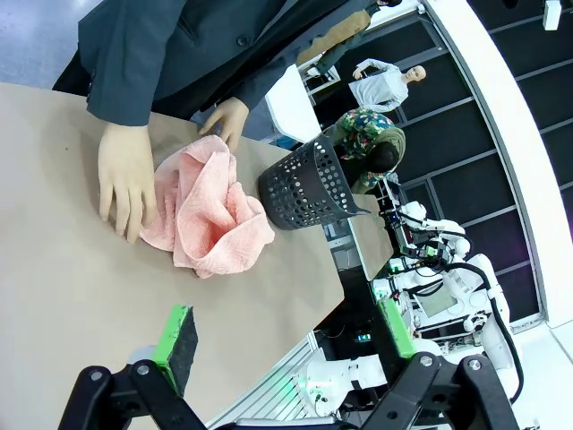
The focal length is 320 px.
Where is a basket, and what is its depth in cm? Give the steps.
Pixel: (303, 190)
Edge pixels: (286, 156), (323, 224)
Size in the image = √((323 − 286)² + (224 − 156)²) = 77 px
Physical size ≈ 20.7 cm
Distance from the camera = focal length × physical size / size in the image = 320 × 20.7 / 77 = 86.0 cm
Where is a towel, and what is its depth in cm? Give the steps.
Pixel: (216, 228)
Edge pixels: (166, 160), (231, 272)
Size in the image = √((231 − 166)² + (272 − 160)²) = 129 px
Physical size ≈ 24.1 cm
Distance from the camera = focal length × physical size / size in the image = 320 × 24.1 / 129 = 59.8 cm
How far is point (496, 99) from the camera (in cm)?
381.8
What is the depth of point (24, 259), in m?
0.312
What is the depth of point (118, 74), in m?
0.352
